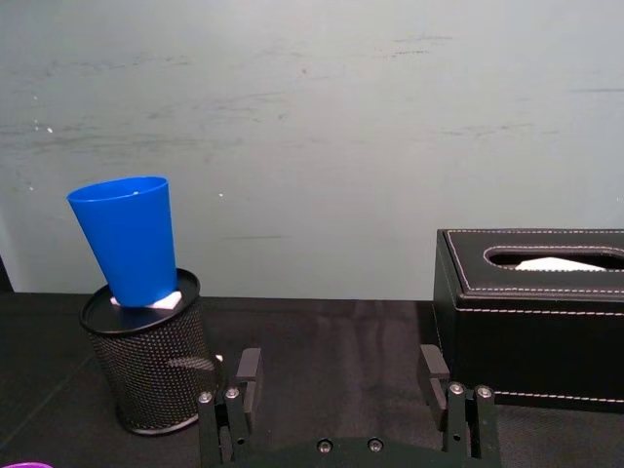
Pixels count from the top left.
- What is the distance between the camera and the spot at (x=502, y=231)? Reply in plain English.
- About 0.364 meters.
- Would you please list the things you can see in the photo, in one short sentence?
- I can see a blue cup, a black mesh container, a black tissue box with pale stitching, part of a purple object, and the black gripper.
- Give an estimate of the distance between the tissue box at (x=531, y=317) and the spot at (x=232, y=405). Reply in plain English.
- Around 0.219 meters.
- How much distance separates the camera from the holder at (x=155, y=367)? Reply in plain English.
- The holder at (x=155, y=367) sits about 0.256 meters away.
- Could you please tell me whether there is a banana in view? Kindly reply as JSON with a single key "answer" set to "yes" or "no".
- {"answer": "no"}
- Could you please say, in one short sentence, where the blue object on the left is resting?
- The blue cup is resting on top of the black mesh container.
